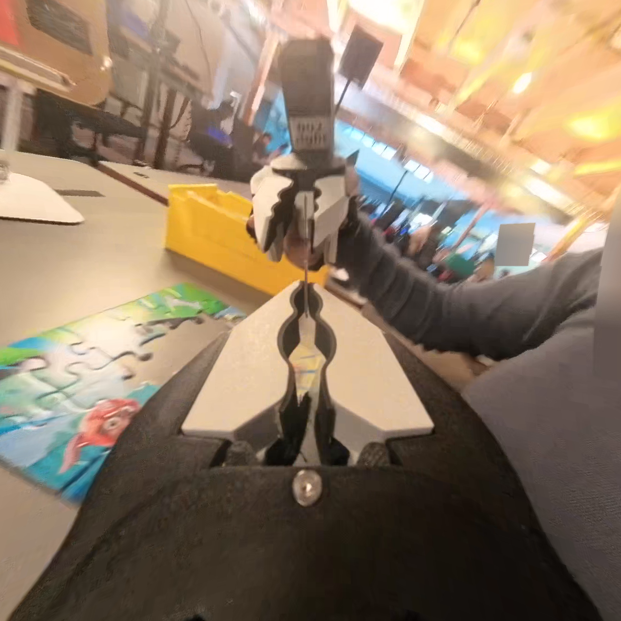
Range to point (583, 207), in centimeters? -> 493.1
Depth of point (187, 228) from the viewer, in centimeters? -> 42.8
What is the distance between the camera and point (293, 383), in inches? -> 3.0
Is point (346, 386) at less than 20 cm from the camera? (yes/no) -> Yes.
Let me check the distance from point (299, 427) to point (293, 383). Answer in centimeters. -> 20.9
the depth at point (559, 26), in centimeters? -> 294.1
